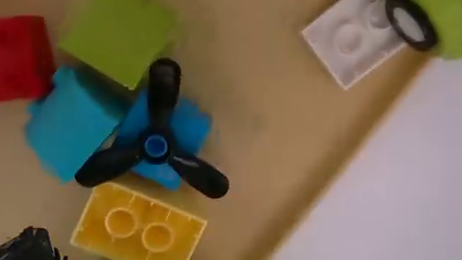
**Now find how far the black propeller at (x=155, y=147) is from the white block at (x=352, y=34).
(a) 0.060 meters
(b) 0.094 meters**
b

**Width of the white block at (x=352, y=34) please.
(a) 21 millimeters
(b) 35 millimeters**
b

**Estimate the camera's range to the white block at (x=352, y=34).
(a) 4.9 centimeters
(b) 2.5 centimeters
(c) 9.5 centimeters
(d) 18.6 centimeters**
d

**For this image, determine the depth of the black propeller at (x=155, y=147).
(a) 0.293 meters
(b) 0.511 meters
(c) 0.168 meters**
c

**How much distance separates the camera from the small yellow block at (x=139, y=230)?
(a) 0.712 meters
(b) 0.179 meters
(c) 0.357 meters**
b

